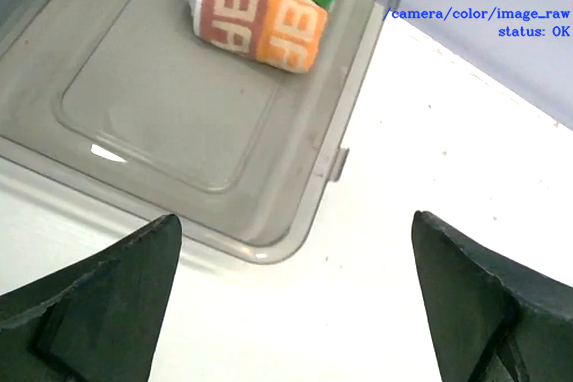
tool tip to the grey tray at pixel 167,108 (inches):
13.0
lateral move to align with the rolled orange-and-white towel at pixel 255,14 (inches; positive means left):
2.2
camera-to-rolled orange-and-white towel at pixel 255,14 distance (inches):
17.2
